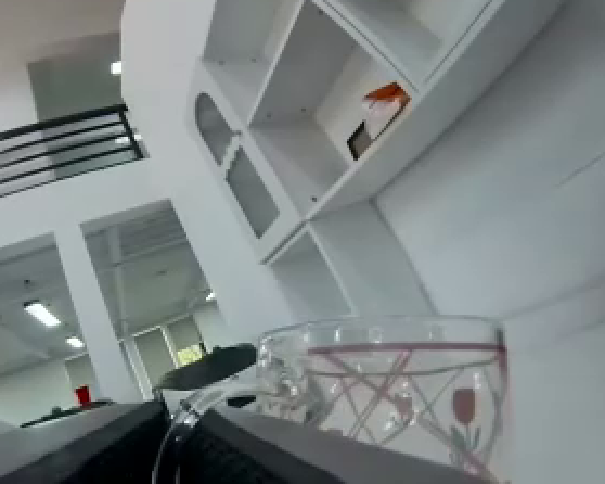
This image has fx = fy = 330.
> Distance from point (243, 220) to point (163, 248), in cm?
Approximately 285.9 cm
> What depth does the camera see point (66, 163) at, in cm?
Approximately 236.4 cm
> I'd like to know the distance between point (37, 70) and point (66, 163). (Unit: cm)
Approximately 161.5 cm
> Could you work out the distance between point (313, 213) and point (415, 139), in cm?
Approximately 27.9 cm
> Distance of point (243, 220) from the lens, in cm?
Approximately 106.6 cm
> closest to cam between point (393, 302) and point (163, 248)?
Point (393, 302)
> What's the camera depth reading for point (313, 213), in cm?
Approximately 81.6 cm
